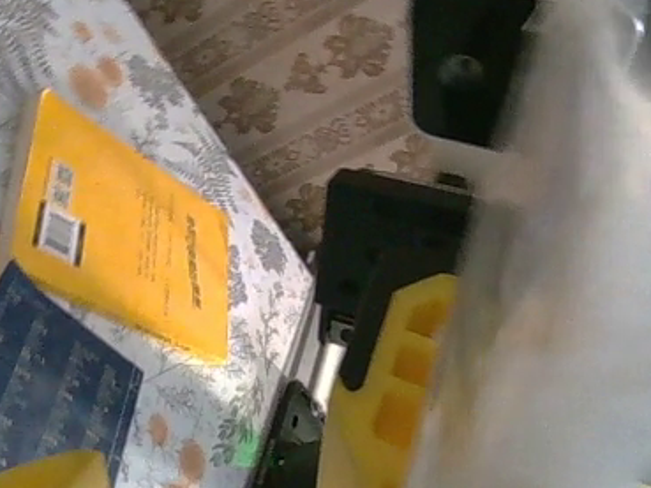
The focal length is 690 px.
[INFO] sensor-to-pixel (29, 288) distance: 40.2cm
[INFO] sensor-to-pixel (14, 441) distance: 36.1cm
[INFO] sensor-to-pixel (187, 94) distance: 67.3cm
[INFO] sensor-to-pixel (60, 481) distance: 7.9cm
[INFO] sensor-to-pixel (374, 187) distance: 17.0cm
